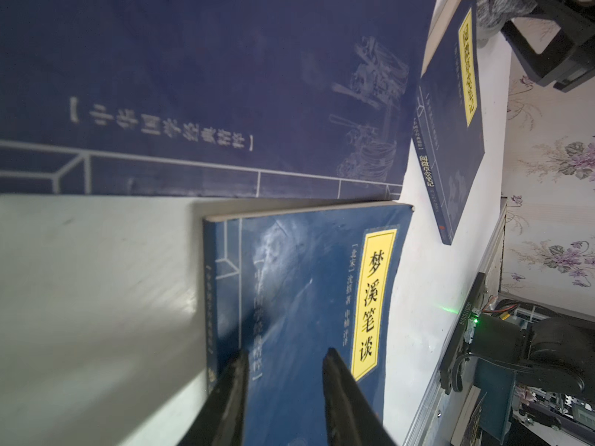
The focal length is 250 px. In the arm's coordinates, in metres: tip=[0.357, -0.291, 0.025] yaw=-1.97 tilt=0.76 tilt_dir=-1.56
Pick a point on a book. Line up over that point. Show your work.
Book: at (299, 270)
Where the gripper would land: (267, 344)
Gap right in the image ≈ 0.017 m
Gap up in the image ≈ 0.027 m
Image right, in the arm's axes = (cos(yaw), sin(yaw)) = (cos(-1.97), sin(-1.97)) = (-0.389, -0.921)
Image up, in the arm's axes = (-sin(yaw), cos(yaw)) = (0.921, -0.389)
Move = gap right * image right + gap up * image up = 0.017 * (-0.389, -0.921) + 0.027 * (0.921, -0.389) = (0.018, -0.026) m
Target = tip + move = (0.357, -0.291) + (0.018, -0.026) = (0.375, -0.317) m
Distance to move = sqrt(0.018^2 + (-0.026)^2) = 0.032 m
Lined up before the move (within 0.02 m)? 0.032 >= 0.02, so no
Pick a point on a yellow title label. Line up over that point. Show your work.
Yellow title label: at (376, 254)
Where the gripper would land: (267, 344)
Gap right in the image ≈ 0.082 m
Gap up in the image ≈ 0.018 m
Image right, in the arm's axes = (cos(yaw), sin(yaw)) = (cos(-1.97), sin(-1.97)) = (-0.389, -0.921)
Image up, in the arm's axes = (-sin(yaw), cos(yaw)) = (0.921, -0.389)
Move = gap right * image right + gap up * image up = 0.082 * (-0.389, -0.921) + 0.018 * (0.921, -0.389) = (-0.015, -0.083) m
Target = tip + move = (0.357, -0.291) + (-0.015, -0.083) = (0.342, -0.374) m
Distance to move = sqrt((-0.015)^2 + (-0.083)^2) = 0.084 m
Lined up before the move (within 0.02 m)? 0.084 >= 0.02, so no
